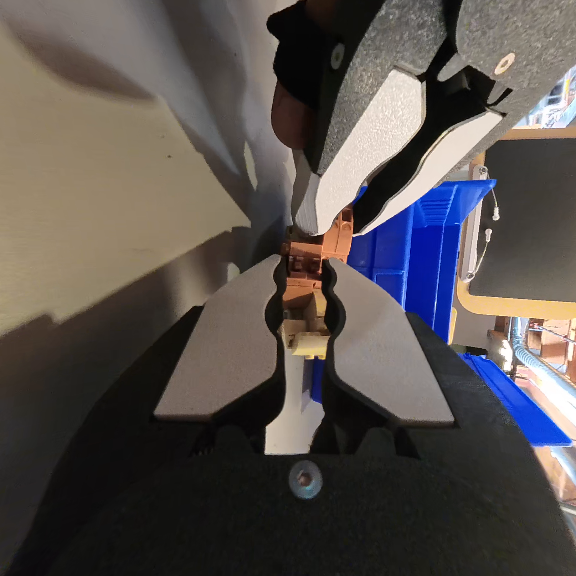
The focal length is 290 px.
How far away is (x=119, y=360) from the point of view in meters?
0.103

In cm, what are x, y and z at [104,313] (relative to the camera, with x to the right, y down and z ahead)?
(-5.9, 0.8, 9.7)

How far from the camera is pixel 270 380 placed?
0.072 meters

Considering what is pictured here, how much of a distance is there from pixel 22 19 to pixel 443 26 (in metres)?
0.104

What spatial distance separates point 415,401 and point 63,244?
102 millimetres

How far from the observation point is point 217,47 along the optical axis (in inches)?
4.96

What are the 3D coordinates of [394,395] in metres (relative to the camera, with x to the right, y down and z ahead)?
(0.026, 0.026, 0.068)

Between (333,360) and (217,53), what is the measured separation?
13.9 cm

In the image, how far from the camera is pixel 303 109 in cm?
10.2

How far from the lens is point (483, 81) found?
9.6 cm

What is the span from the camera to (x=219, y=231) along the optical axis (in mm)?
139

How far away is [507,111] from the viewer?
0.349ft

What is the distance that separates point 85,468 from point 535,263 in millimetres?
672

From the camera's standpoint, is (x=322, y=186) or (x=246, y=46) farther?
(x=246, y=46)

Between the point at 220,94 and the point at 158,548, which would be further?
the point at 220,94

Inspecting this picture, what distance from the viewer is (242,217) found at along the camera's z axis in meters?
0.155

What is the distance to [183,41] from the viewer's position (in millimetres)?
110

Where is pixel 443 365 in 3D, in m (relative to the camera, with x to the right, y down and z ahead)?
(0.042, 0.020, 0.075)

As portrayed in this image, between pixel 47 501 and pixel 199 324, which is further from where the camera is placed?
pixel 199 324

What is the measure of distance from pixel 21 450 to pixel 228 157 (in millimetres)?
128

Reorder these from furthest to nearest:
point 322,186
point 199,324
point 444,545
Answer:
point 322,186
point 199,324
point 444,545

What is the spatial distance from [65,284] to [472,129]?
15.3cm

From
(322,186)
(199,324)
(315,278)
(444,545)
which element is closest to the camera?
(444,545)
